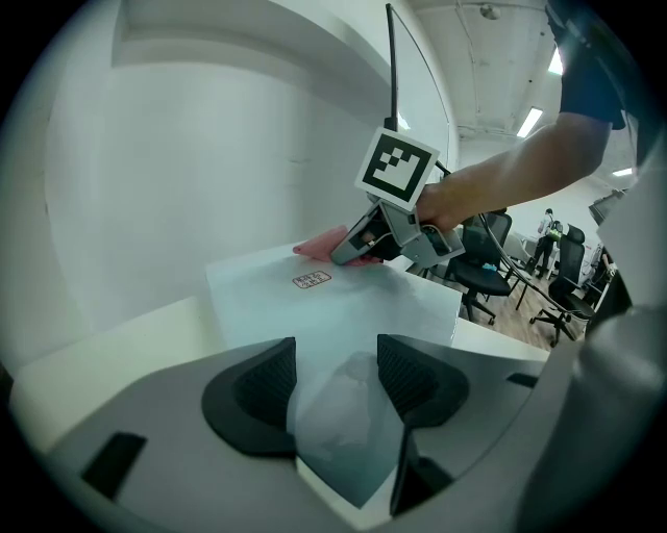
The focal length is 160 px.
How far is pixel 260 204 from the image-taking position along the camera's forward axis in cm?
44.7

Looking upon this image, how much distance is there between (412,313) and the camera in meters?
0.13

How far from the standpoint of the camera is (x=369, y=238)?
0.19 meters

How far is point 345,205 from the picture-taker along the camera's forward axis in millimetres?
721

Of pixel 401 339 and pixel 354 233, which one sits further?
pixel 354 233

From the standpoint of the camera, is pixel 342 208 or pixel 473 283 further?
pixel 473 283

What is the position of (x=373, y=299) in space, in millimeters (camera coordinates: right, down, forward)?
(36, 33, 140)

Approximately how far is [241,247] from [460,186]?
524 mm

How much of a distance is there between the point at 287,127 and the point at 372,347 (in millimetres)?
625

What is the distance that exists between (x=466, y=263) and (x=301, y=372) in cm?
159.5

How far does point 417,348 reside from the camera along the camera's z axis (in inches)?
2.60

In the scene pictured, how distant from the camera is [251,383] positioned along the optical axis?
49mm

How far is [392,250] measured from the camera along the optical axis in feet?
0.71

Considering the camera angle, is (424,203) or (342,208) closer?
(424,203)

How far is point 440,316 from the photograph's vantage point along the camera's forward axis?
0.12 m

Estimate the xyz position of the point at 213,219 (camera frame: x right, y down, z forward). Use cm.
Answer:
(-33.1, -12.2, 35.9)

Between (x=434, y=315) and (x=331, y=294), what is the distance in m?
0.10

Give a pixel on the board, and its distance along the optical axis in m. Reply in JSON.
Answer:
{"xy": [344, 303], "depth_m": 0.135}
